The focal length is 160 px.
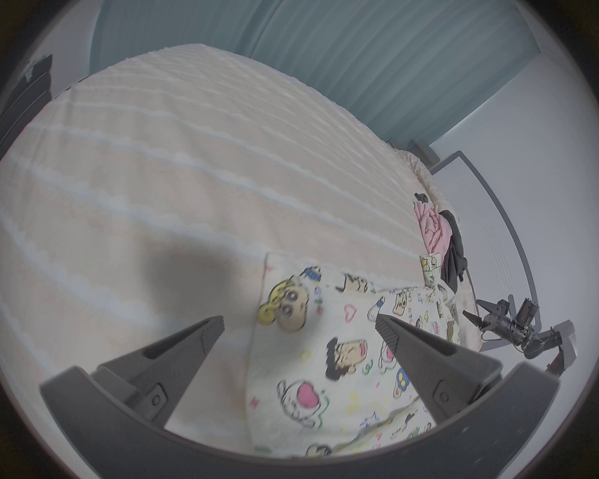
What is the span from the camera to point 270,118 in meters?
0.284

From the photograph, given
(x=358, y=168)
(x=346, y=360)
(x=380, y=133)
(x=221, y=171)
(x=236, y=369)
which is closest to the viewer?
(x=236, y=369)

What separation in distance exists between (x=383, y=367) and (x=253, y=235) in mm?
229

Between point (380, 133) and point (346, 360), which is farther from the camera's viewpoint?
point (380, 133)

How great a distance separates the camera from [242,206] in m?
0.165

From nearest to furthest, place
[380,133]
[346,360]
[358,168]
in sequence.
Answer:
[346,360] < [358,168] < [380,133]

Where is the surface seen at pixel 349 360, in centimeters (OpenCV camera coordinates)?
(5.6, 13.1, 14.6)

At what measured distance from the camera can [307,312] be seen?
0.482ft

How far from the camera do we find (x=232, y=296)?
12.4 cm

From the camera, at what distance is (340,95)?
910mm

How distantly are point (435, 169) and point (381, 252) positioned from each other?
1558 mm

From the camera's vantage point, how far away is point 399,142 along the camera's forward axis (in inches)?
51.21

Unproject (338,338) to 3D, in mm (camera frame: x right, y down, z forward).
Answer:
(41, 104, 151)

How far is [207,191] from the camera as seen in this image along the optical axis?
5.97 inches

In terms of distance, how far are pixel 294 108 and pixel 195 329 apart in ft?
1.716

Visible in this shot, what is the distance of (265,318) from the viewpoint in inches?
5.04

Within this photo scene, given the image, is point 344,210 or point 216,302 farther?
point 344,210

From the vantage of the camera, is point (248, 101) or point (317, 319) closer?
point (317, 319)

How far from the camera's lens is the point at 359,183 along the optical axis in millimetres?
345

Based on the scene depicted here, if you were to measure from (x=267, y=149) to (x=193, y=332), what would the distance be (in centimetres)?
25.0

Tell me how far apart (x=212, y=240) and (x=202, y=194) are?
5.2cm

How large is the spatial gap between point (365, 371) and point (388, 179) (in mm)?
565

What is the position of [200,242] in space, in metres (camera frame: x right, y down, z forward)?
(-0.085, 0.002, 0.128)
